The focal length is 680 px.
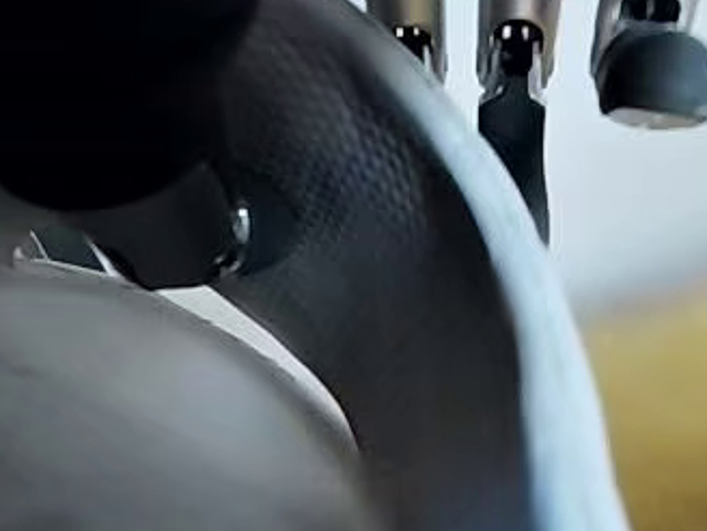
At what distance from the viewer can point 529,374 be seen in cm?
8.3

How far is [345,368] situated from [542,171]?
49 mm

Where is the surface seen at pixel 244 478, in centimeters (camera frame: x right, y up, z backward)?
(-1.7, -3.4, -11.4)

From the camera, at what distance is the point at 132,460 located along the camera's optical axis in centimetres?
11.1

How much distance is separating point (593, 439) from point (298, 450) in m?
0.052

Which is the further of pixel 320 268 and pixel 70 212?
pixel 320 268

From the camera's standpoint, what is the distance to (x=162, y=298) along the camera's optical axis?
0.123 m

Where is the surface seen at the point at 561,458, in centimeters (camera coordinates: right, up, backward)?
(2.4, -2.2, -8.0)

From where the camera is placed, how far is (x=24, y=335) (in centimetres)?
11.0

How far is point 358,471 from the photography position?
11.2 cm

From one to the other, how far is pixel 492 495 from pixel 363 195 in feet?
0.139

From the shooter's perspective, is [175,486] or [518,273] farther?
[175,486]

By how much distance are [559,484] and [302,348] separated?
49 mm

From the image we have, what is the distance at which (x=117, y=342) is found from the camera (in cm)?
11.7

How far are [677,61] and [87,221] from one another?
0.270 feet

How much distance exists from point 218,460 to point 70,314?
3.4 centimetres

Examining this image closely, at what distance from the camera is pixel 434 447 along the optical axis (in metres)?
0.096

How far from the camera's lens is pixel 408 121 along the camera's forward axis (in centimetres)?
8.9

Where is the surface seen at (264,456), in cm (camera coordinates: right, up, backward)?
(-1.5, -3.1, -11.6)

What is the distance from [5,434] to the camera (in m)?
0.104
